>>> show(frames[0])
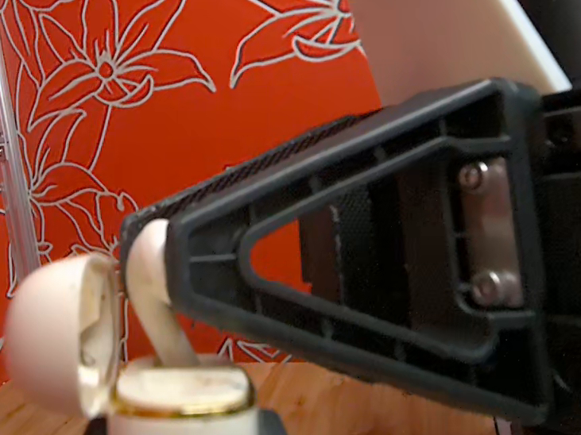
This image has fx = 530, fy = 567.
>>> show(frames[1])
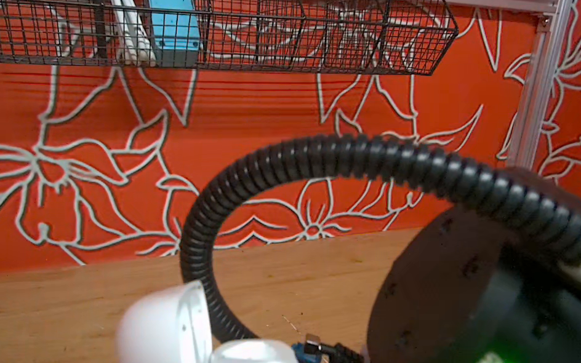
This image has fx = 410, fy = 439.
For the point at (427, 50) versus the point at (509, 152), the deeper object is the point at (509, 152).
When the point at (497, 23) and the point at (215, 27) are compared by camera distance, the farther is the point at (497, 23).
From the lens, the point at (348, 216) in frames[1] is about 79 cm away.
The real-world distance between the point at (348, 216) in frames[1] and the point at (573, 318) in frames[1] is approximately 70 cm.
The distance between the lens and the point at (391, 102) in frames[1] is 77 cm.
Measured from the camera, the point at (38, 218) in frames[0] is 95 cm away.
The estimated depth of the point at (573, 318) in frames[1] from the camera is 10 cm.
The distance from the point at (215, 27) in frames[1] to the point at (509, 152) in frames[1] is 67 cm.
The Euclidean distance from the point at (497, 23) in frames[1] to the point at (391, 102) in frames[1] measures 25 cm.
